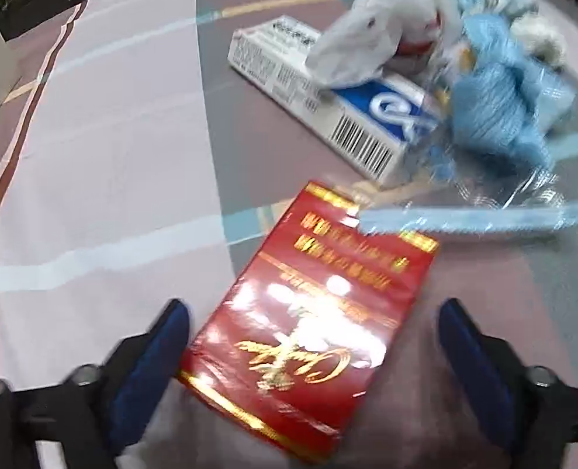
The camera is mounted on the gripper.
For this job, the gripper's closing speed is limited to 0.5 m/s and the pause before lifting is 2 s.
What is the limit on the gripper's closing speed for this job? The gripper's closing speed is limited to 0.5 m/s.
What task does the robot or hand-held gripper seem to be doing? It seems to be moving in to pick up the red and gold packet from the table.
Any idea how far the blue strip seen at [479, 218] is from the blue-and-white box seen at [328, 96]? about 91 millimeters
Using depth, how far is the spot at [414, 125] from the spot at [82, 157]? about 190 millimeters
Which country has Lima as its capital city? Lima is the capital city of Peru.
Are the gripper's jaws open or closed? The gripper's jaws are open.
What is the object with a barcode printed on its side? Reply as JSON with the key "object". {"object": "box"}
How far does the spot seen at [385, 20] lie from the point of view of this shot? about 143 millimeters
